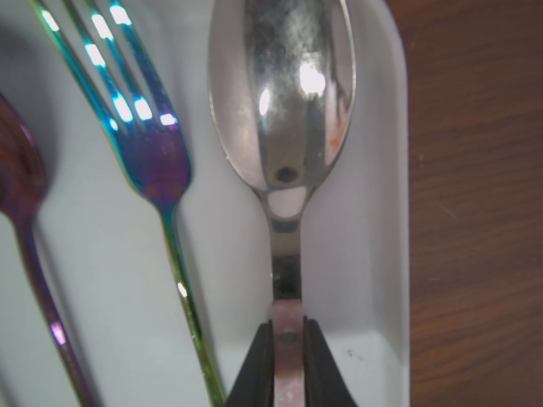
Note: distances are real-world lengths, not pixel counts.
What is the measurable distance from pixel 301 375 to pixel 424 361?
0.073 metres

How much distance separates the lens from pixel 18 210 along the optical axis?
79mm

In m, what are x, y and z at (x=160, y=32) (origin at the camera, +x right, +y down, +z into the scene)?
(-0.036, -0.051, 0.074)

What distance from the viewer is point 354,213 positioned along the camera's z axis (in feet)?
0.300

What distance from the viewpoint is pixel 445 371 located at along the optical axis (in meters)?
0.111

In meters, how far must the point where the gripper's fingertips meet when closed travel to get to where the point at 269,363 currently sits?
0.024

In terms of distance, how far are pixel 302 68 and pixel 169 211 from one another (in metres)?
0.063

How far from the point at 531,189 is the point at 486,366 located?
0.273ft

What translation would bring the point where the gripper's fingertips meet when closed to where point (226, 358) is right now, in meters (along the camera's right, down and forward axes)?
(-0.023, 0.015, 0.010)

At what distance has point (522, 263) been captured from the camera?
98 millimetres

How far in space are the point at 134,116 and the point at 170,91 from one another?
15 millimetres

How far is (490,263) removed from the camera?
0.321ft

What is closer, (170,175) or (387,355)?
(170,175)

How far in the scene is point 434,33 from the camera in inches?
3.08

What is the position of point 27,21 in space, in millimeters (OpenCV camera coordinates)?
(-74, -52, 72)

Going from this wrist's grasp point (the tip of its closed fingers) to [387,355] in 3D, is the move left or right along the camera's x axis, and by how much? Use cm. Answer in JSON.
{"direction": "right", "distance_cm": 5.1}

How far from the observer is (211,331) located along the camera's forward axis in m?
0.101

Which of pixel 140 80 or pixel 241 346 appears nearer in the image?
pixel 140 80

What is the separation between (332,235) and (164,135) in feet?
0.233

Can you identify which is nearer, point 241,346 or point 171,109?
point 171,109

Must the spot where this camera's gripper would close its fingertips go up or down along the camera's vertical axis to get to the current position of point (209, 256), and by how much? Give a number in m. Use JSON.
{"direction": "up", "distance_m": 0.031}

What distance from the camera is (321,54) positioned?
66mm

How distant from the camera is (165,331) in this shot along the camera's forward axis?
0.100 m

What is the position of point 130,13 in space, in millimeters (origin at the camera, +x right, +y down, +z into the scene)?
(-44, -55, 72)

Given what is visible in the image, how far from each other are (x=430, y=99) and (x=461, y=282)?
0.076m
